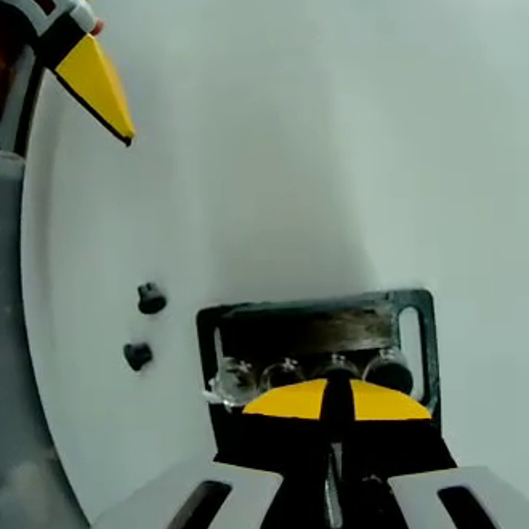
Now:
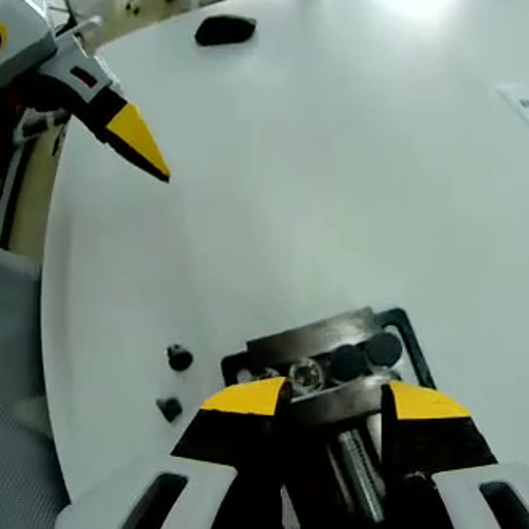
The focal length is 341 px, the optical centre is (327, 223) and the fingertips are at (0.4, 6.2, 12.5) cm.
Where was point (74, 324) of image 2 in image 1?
[50, 245]
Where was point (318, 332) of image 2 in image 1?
[318, 324]
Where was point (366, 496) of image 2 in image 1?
[328, 499]
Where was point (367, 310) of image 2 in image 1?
[385, 302]
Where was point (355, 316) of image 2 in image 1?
[366, 313]
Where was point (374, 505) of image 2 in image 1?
[334, 509]
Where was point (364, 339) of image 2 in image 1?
[370, 346]
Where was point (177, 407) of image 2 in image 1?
[147, 355]
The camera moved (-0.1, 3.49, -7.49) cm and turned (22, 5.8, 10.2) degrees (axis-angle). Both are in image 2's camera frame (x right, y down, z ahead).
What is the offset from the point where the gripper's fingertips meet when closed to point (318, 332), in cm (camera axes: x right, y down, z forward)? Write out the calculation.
Same point in image 1: (318, 324)
Lens distortion: small
Corrected for the turn = (318, 324) rotated by (-22, -5.8, -10.2) degrees = (313, 498)
Disparity in y = 498 − 332 = 166 px
Pixels from centre = 498 − 223 = 275 px
Depth = (focal length × move down − pixels from centre × move ahead) / disparity = (341 × 3.49 − 275 × (-7.49)) / 166 = (1190.09 − (-2059.75)) / 166 = 3249.84 / 166 = 19.6 cm
Right of the camera ≈ -0.6 cm
Down from the camera ≈ 6.5 cm
Offset = (right, down, depth) − fingertips = (-0.6, 6.5, 19.6) − (0.4, 6.2, 12.5) = (-1.0, 0.3, 7.1) cm
Would the fingertips close on that exact spot? no
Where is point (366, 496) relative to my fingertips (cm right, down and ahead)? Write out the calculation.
Same point in image 1: (328, 499)
Lens distortion: too large to triangulate
Estimated depth ≈ 14.5 cm
Right of the camera ≈ 2.1 cm
Down from the camera ≈ 15.2 cm
Offset = (right, down, depth) − fingertips = (2.1, 15.2, 14.5) − (0.4, 6.2, 12.5) = (1.7, 9.0, 2.0) cm
Would the fingertips close on that exact spot? no
